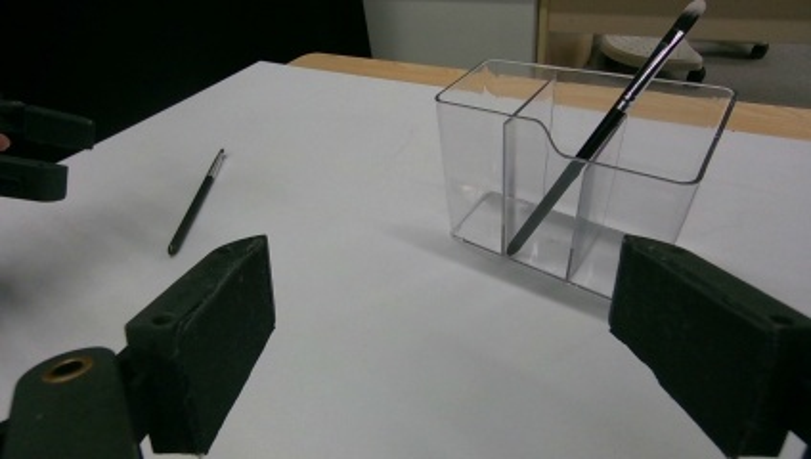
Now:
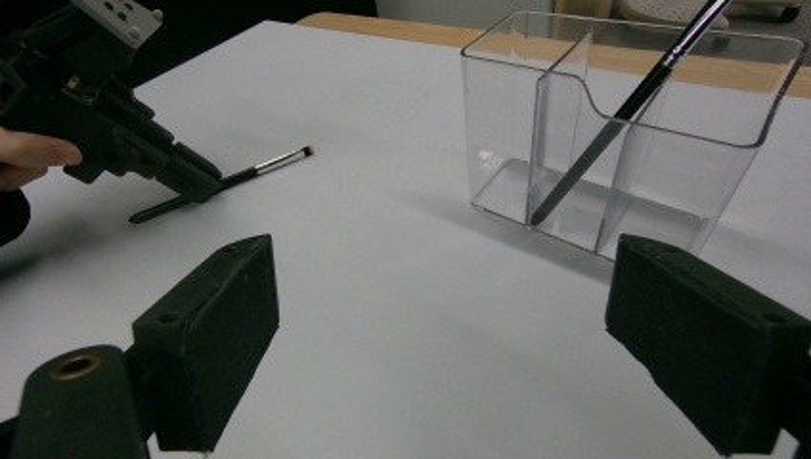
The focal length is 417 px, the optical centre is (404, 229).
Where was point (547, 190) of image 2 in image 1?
[521, 221]
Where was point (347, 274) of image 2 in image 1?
[333, 303]
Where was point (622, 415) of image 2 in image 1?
[593, 435]
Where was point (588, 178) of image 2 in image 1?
[559, 209]
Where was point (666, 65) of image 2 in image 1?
[620, 109]
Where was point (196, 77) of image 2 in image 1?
[191, 115]
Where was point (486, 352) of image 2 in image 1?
[466, 377]
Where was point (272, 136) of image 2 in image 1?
[264, 172]
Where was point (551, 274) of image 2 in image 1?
[527, 301]
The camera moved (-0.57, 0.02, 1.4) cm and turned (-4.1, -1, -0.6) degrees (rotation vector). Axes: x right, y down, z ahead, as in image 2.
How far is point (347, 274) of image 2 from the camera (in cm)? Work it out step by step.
In image 1: (333, 303)
Lens distortion: small
Without the rotation = (333, 303) rotated by (4.1, 1, 0.6) degrees = (341, 272)
Parallax in x = 341 - 347 = -6 px, too small to triangulate
Depth by eye ≈ 24.7 cm
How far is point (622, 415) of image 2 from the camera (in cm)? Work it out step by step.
In image 1: (593, 435)
Lens distortion: small
Without the rotation = (593, 435) rotated by (4.1, 1, 0.6) degrees = (594, 402)
Parallax in x = 594 - 622 = -28 px
Pixels from centre = 594 - 404 = 190 px
Depth = (focal length × move right - pixels from centre × move ahead) / parallax = (417 × (-0.57) - 190 × 1.4) / (-28) = (-237.69 - 266) / (-28) = -503.69 / (-28) = 18.0 cm
